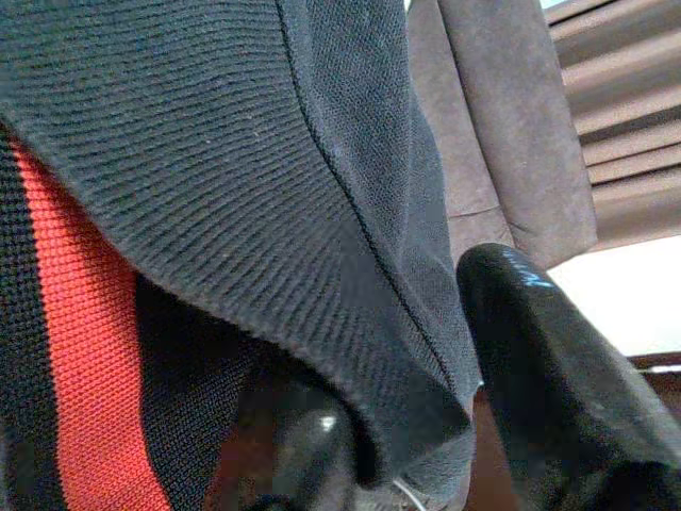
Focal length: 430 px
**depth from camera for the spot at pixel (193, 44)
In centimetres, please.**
About 6.4 cm.

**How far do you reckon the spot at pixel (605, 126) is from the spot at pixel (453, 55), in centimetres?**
About 44.4 cm.

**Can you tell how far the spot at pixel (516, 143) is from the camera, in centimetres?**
About 91.9 cm.

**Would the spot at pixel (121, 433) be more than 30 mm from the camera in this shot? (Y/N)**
Y.

